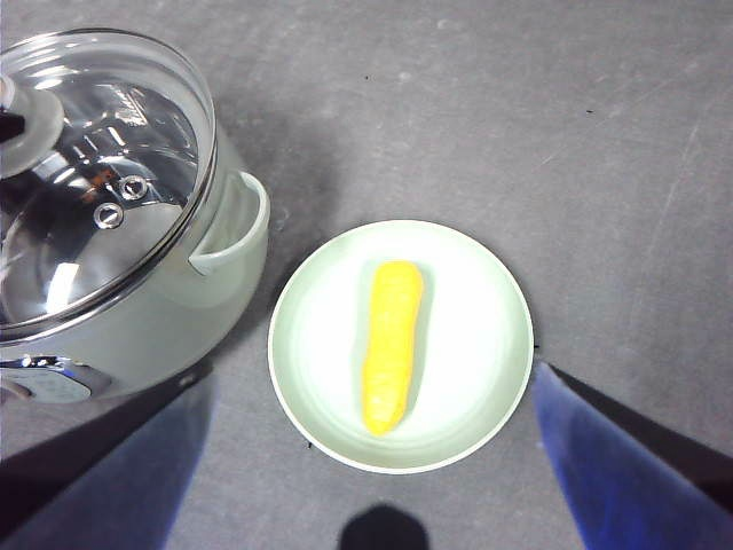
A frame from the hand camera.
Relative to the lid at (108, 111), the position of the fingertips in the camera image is lower.
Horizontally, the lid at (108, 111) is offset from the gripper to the left.
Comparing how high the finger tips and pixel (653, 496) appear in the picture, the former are higher.
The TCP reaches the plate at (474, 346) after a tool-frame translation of 77 mm right, 125 mm down and 236 mm forward.
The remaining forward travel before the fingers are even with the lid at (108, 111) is 322 mm.
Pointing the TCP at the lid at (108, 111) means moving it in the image up.
